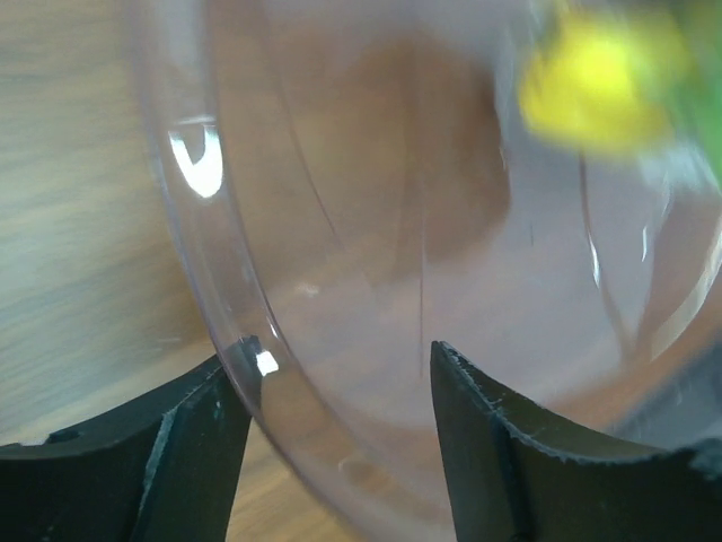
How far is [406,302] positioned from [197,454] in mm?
191

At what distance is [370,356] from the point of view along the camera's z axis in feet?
0.870

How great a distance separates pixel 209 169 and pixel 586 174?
0.263 m

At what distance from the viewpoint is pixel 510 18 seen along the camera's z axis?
27.5 cm

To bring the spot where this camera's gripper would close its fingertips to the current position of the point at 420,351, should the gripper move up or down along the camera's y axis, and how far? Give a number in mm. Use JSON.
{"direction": "down", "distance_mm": 24}

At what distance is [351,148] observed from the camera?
0.798 feet

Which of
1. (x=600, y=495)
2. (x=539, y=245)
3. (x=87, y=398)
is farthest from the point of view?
(x=539, y=245)

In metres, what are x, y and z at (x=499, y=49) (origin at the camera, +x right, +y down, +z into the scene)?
(0.082, -0.142, 0.274)

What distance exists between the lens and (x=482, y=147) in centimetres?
27.9

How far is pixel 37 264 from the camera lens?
0.191 meters

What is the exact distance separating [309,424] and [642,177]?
31.8 centimetres

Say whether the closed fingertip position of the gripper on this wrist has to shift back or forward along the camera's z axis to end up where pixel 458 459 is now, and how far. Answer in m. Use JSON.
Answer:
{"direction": "back", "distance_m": 0.045}

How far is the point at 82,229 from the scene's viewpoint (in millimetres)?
196

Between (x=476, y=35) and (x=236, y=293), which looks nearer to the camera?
(x=236, y=293)

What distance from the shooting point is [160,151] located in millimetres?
205

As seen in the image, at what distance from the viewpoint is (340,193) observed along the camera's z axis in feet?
0.800

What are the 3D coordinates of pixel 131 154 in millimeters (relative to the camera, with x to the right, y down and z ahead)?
(-109, -55, 200)

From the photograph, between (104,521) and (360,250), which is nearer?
(104,521)

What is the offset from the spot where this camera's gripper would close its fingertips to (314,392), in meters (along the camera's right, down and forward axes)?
(-0.023, 0.043, 0.105)

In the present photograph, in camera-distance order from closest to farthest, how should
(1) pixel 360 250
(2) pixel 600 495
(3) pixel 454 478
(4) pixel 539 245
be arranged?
(2) pixel 600 495, (3) pixel 454 478, (1) pixel 360 250, (4) pixel 539 245

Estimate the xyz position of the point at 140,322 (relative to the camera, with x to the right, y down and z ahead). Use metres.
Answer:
(-0.110, 0.023, 0.211)

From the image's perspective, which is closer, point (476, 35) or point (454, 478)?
point (454, 478)

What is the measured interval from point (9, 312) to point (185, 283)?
0.237 ft

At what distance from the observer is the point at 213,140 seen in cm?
21.4

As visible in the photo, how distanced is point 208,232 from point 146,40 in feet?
0.296

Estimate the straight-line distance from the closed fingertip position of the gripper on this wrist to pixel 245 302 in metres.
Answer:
0.100
